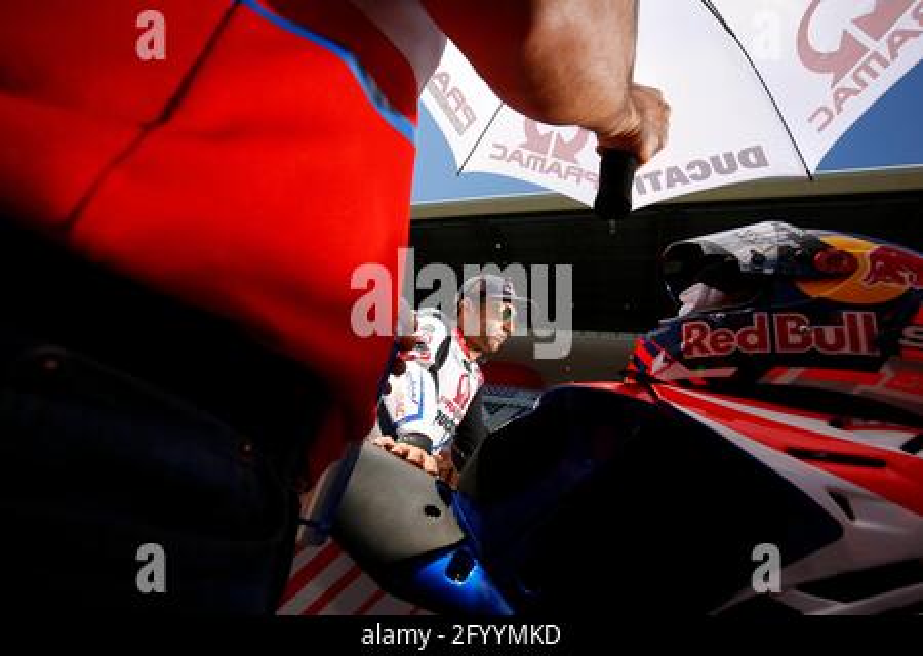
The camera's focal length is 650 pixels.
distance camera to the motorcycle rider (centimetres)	238.7
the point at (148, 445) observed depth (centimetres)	61.7
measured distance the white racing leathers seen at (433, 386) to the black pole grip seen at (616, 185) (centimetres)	147.9
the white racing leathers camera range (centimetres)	225.8
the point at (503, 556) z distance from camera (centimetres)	118.1
